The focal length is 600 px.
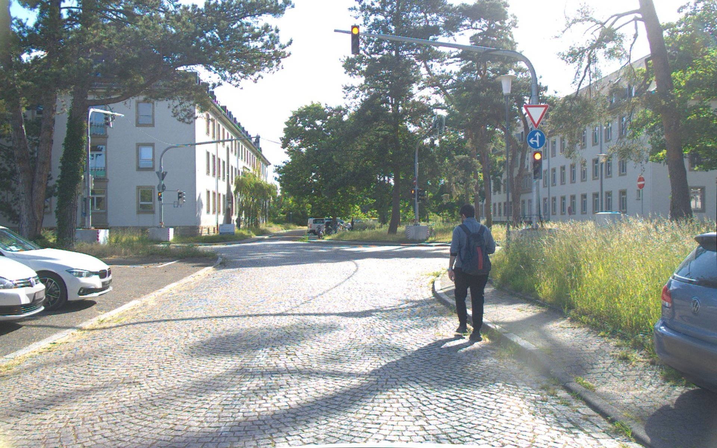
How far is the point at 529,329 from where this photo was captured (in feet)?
26.4

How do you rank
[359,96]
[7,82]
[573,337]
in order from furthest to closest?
[359,96] > [7,82] > [573,337]

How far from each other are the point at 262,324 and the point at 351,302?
2721 mm

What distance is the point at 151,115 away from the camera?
5682 centimetres

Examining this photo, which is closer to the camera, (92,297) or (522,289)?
(92,297)

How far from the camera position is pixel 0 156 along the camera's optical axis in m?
43.0

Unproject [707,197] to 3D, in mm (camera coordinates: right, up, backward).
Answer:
(30892, 1946, -54214)

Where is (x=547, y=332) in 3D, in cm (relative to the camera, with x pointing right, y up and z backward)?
(240, -139, -790)

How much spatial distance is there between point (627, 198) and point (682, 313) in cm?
5786

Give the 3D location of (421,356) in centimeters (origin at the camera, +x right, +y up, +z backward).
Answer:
(66, -150, -699)

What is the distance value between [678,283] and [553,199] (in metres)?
75.4

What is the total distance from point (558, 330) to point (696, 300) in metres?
3.23

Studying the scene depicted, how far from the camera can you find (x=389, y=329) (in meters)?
8.69

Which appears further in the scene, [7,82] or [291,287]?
[7,82]

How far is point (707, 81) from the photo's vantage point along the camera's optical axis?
88.4 ft

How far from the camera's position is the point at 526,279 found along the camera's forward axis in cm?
1180

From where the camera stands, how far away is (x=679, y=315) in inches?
202

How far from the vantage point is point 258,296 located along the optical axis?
12.4 meters

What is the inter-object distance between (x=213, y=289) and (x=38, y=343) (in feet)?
19.3

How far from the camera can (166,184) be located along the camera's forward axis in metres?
50.9

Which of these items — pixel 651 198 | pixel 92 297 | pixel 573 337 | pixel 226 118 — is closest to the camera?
pixel 573 337

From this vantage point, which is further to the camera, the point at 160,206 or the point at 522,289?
the point at 160,206

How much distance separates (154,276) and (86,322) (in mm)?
7392
